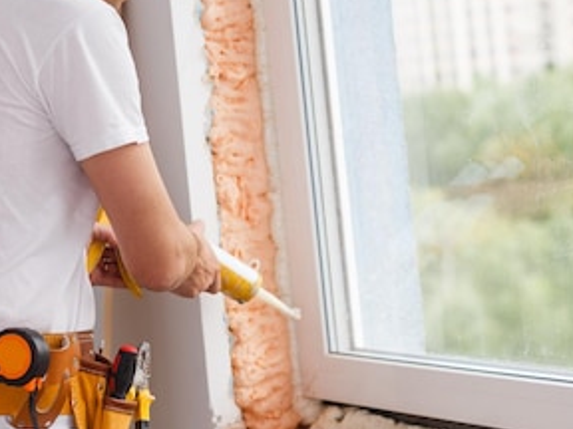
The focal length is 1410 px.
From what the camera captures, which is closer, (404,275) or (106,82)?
(106,82)

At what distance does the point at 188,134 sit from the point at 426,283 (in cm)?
41

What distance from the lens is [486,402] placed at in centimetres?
194

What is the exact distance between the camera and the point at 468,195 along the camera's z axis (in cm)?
196

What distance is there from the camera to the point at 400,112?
80.4 inches

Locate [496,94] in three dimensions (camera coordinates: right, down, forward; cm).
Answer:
(28, -16, 188)

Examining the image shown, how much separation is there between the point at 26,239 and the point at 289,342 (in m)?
0.66

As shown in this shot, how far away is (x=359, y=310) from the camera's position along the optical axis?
2166 mm

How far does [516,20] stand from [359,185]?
41 cm

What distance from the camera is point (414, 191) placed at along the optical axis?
80.4 inches

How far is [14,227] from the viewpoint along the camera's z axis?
1.65 metres

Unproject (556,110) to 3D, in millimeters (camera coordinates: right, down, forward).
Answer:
(341, -133, 1807)

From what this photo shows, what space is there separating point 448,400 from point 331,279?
0.28 metres

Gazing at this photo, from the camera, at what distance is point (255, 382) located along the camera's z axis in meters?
2.15

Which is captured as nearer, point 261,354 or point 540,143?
point 540,143

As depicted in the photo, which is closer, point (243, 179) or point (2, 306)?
point (2, 306)

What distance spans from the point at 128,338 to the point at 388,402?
437 mm

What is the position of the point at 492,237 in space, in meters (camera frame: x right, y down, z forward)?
(0.28, 0.03, 1.93)

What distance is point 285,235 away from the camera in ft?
7.18

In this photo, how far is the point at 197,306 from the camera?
81.9 inches

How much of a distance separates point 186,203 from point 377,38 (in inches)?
14.5
